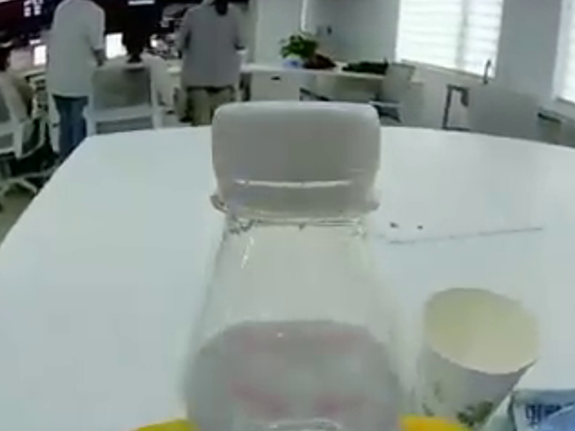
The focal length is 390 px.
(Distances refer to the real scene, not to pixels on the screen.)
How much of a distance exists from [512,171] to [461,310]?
718mm

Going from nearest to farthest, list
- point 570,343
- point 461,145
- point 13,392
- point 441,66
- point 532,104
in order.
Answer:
point 13,392
point 570,343
point 461,145
point 532,104
point 441,66

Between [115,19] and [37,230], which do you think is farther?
[115,19]

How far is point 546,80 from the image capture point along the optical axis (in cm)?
241.0

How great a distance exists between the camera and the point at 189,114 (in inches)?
109.99

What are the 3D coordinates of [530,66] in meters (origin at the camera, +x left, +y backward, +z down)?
(-1.990, -2.558, -1.296)

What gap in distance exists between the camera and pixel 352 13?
5.377 m

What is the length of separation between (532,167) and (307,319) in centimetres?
97.3

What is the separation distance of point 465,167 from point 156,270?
63.8cm

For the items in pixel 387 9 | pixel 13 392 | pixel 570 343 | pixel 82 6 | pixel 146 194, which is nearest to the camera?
pixel 13 392

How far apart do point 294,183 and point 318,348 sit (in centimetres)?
3.0

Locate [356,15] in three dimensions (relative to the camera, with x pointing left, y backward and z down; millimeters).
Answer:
(-1024, -5266, -3093)

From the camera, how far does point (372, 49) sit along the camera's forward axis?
196.79 inches

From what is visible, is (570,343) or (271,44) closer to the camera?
(570,343)

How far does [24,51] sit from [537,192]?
3.510 metres

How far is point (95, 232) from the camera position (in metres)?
0.411

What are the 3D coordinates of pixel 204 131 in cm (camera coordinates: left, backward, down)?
(19.1, -85.7, -19.5)

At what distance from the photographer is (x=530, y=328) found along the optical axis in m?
0.171

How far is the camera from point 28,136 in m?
2.234

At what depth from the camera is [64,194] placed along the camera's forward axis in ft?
1.674

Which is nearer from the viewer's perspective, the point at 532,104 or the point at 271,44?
the point at 532,104

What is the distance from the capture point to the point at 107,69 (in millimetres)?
2169

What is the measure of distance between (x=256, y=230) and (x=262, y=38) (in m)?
6.222
